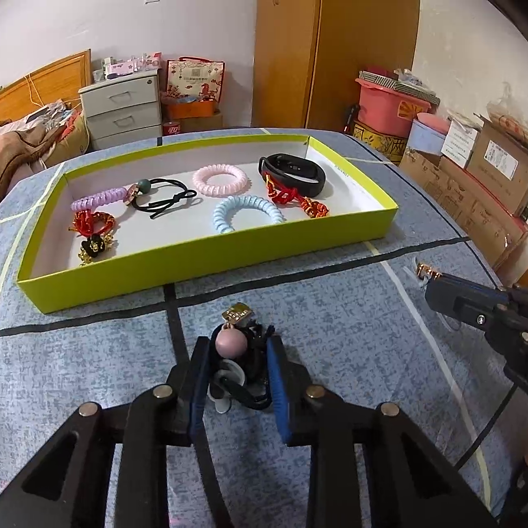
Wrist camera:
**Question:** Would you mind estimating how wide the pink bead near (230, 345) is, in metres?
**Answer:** About 0.015 m

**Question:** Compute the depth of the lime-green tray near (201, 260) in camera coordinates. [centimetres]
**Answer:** About 14.0 cm

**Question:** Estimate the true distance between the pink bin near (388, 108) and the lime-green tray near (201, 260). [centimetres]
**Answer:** About 103.3 cm

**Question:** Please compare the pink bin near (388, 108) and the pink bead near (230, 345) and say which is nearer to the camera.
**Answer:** The pink bead

